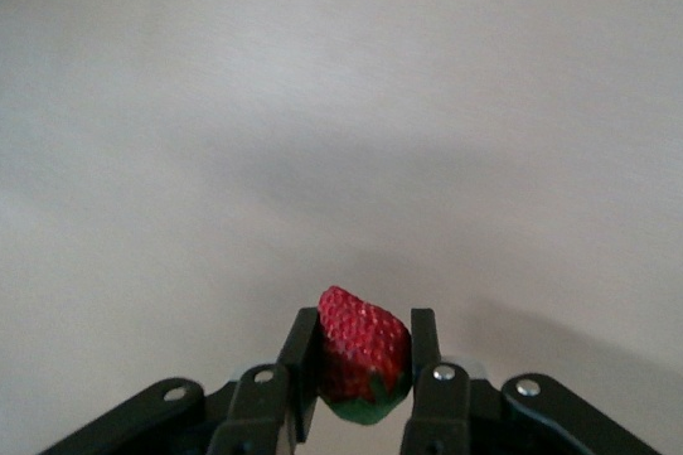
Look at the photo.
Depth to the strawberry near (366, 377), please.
0.129 m

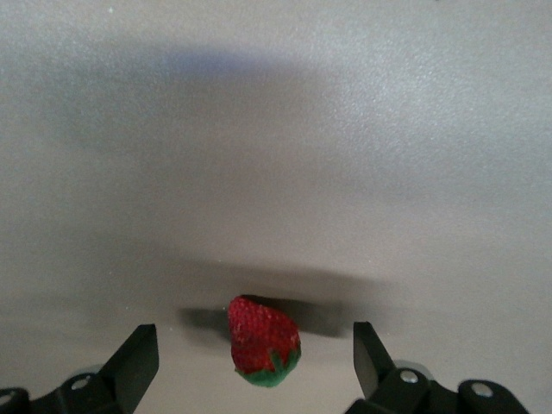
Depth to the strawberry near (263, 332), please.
0.134 m

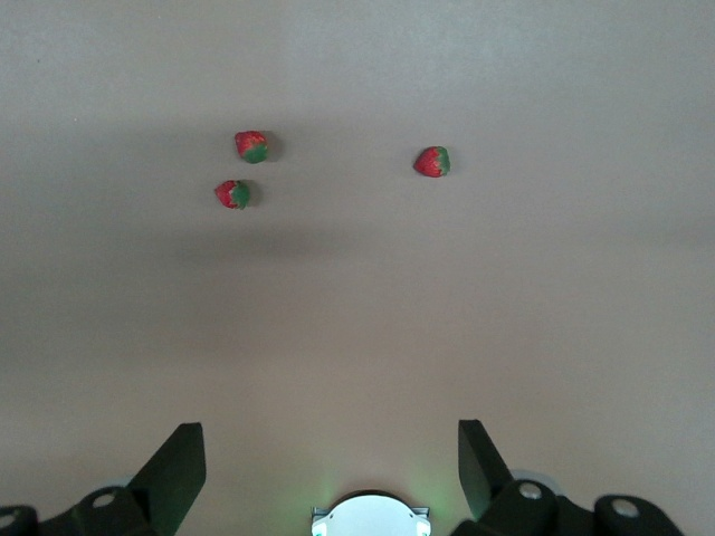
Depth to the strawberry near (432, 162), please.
0.441 m

